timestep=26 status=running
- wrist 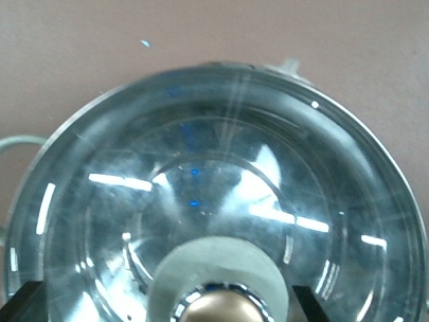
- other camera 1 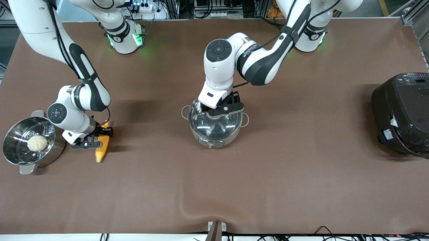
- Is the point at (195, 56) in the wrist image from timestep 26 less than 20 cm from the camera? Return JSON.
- {"result": false}
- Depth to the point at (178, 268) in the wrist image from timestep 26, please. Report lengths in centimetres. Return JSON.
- {"result_cm": 17.8}
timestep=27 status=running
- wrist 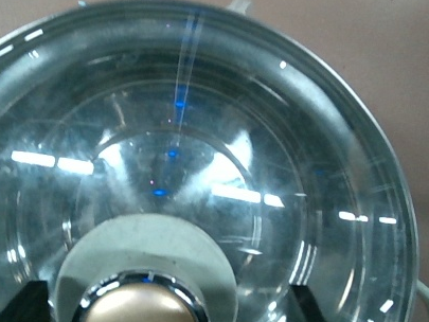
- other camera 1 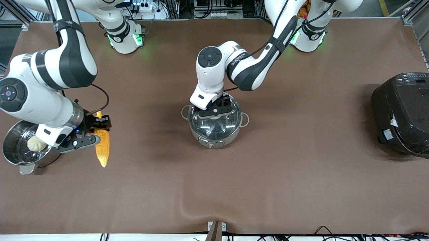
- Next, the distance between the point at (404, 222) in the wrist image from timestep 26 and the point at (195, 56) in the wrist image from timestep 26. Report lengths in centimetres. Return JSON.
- {"result_cm": 21.7}
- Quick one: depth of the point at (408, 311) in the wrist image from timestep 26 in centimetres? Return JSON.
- {"result_cm": 21.8}
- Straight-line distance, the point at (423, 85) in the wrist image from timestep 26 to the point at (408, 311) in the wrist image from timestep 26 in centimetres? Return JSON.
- {"result_cm": 22.7}
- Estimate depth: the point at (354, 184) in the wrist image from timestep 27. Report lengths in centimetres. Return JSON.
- {"result_cm": 18.9}
